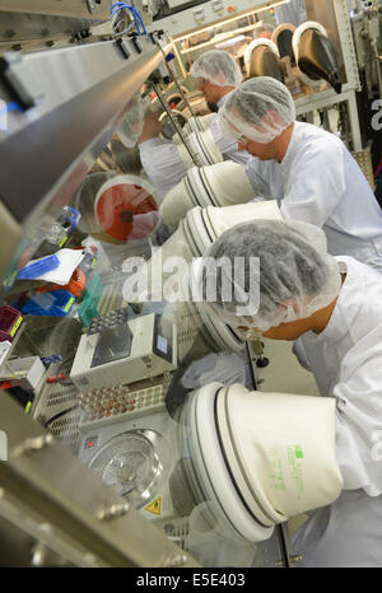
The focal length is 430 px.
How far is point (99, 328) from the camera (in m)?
1.110
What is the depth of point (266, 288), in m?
0.827
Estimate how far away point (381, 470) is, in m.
0.764
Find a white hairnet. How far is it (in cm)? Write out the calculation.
Location: (275, 276)
Endpoints: (200, 283), (338, 265)
Span in the image = √((338 − 200)² + (283 − 265)²) = 139 px
Real span ≈ 27.0 cm
Depth = focal length × real span ÷ span in the image = 430 × 27.0 ÷ 139 = 83.5 cm
